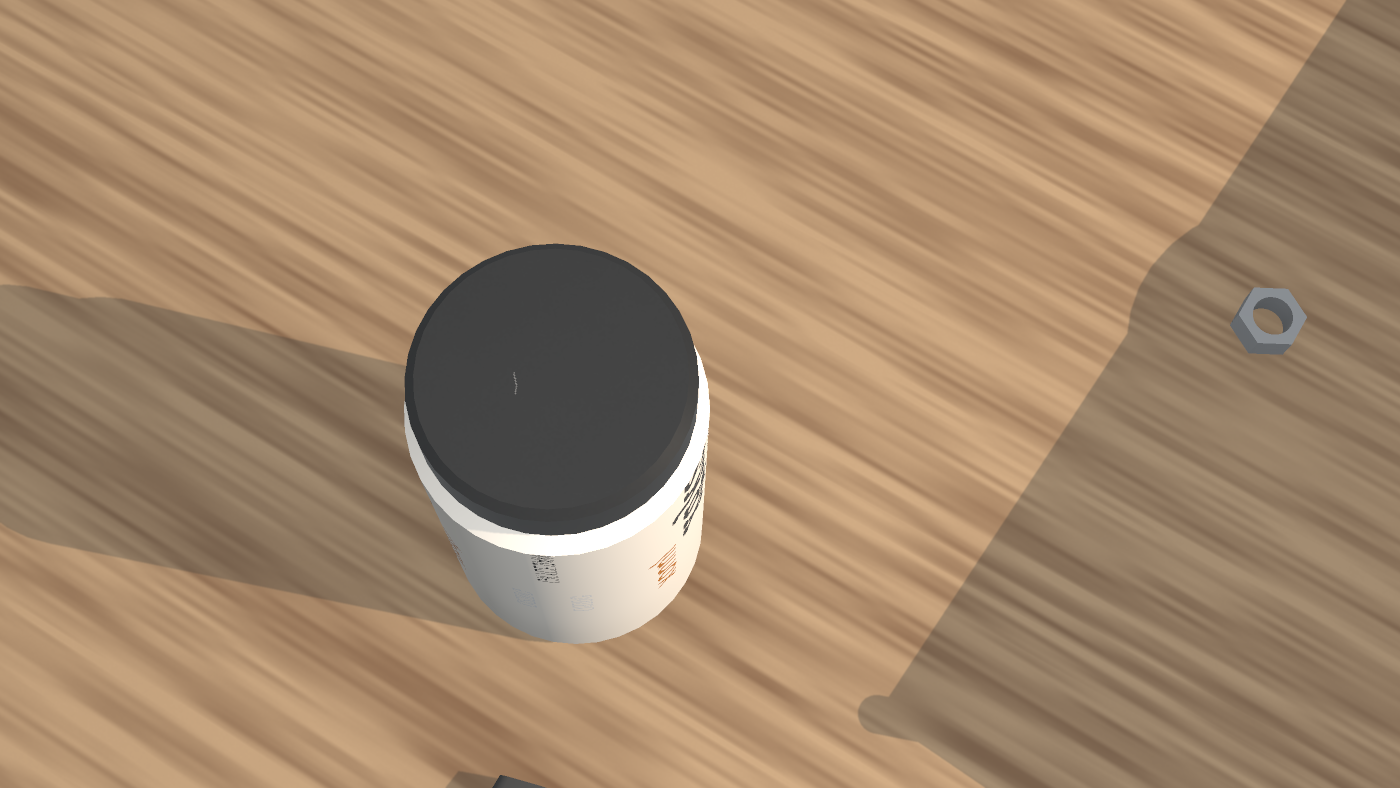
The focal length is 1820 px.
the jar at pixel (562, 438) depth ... 359 millimeters
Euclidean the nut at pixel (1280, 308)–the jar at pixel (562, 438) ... 232 millimeters
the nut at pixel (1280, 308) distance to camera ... 496 millimeters
